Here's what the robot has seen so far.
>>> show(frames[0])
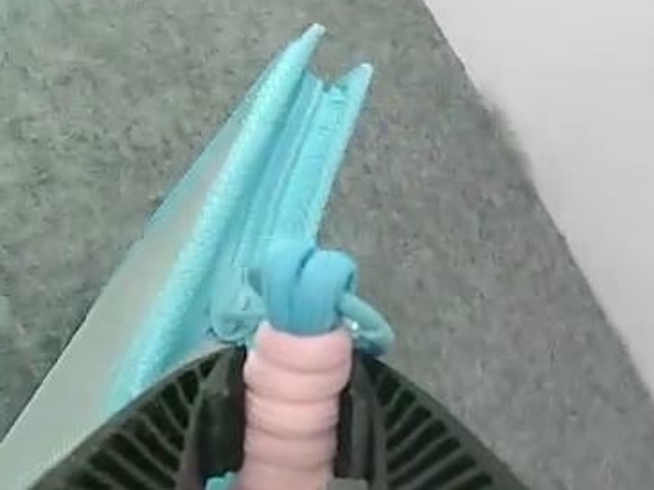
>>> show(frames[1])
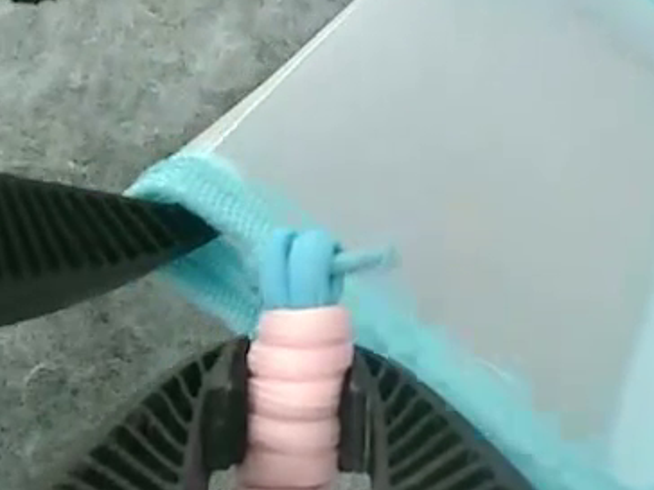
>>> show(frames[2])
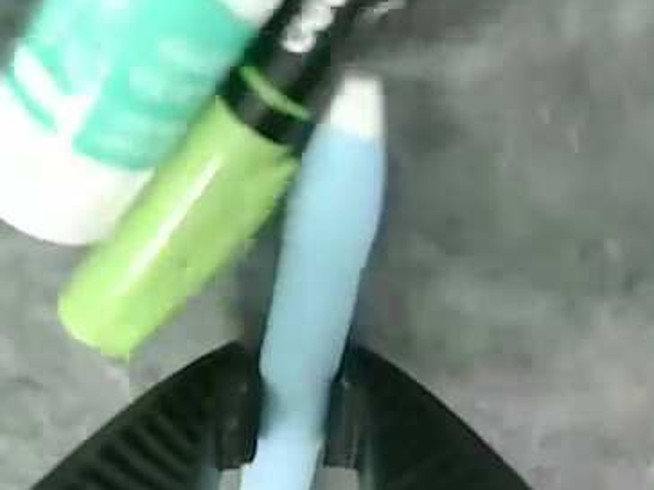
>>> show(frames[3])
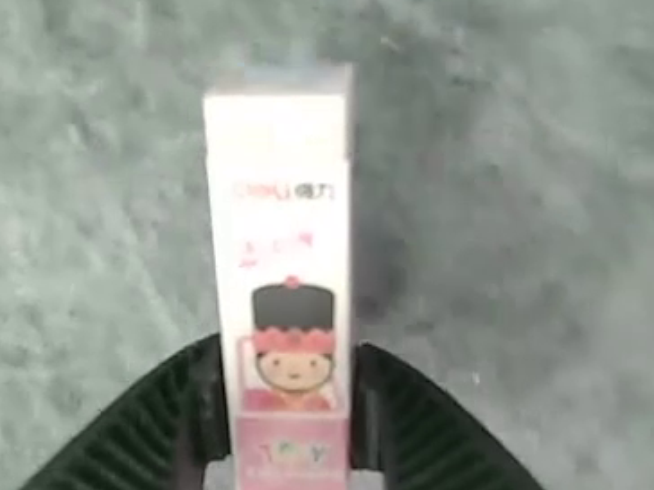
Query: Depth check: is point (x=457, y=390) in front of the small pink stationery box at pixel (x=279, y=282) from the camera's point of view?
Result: Nope.
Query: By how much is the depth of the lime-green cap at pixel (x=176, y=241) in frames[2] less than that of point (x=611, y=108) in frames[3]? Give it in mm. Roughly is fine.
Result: 34
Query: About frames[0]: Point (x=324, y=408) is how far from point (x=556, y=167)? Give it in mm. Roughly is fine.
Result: 413
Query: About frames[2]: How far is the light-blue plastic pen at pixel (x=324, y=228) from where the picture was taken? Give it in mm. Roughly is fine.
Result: 105
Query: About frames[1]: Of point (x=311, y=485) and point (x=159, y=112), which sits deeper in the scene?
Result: point (x=159, y=112)
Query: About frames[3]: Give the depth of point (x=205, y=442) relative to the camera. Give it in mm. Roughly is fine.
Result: 117
